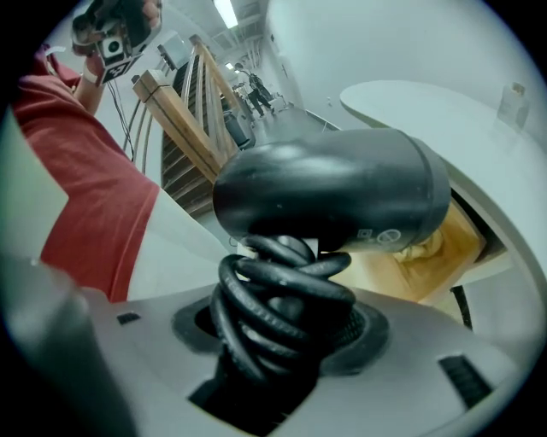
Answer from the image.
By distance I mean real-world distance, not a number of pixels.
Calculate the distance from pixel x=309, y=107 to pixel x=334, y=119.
My estimate is 0.85 meters.
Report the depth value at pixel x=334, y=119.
Approximately 1.22 meters.
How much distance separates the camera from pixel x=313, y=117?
Approximately 1.77 meters.
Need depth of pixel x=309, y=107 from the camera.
1.73 meters.
